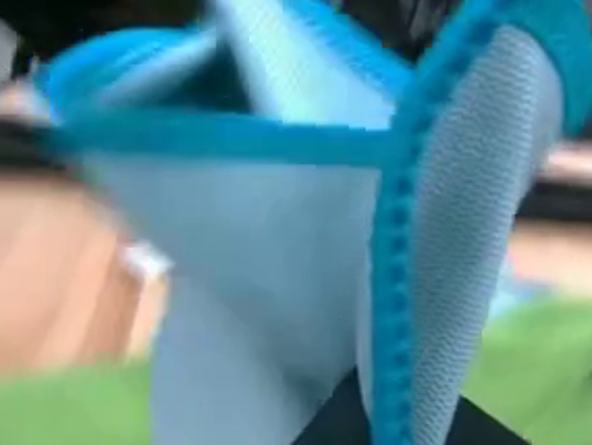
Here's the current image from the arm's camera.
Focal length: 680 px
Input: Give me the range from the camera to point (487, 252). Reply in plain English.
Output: About 7.1 cm.
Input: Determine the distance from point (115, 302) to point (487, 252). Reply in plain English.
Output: About 37.8 cm apart.
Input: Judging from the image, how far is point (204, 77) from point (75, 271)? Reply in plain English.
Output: Best guess: 35.9 cm.
